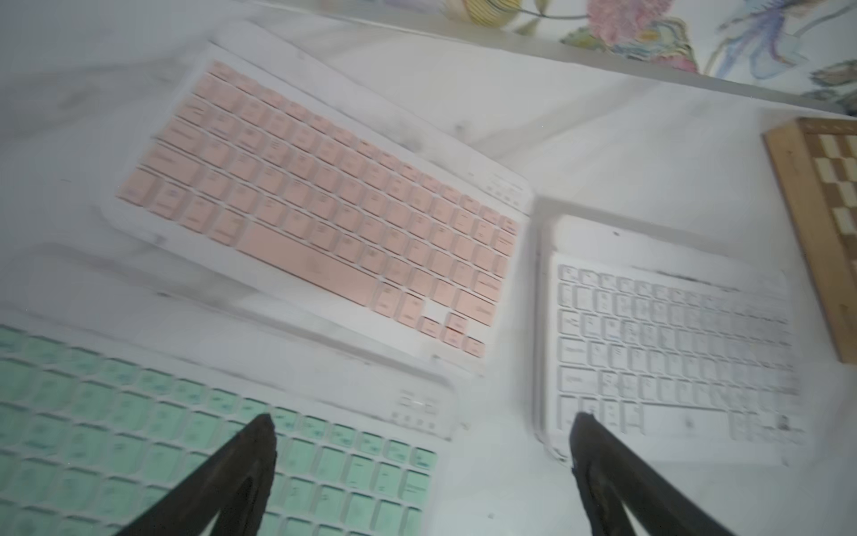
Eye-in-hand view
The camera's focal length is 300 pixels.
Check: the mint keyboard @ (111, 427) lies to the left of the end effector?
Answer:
Yes
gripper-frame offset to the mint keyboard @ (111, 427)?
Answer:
Left by 0.154 m, down by 0.046 m, forward by 0.035 m
